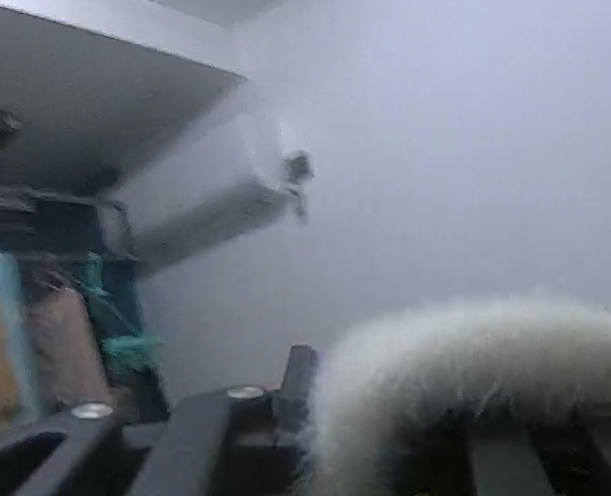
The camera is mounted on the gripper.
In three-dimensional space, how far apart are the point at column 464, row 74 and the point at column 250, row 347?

1.19 m

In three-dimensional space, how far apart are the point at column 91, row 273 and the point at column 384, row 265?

0.95 m

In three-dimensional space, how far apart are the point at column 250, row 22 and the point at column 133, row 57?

0.53 m

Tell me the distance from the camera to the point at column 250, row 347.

2.46 m

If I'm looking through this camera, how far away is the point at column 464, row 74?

1.99 m

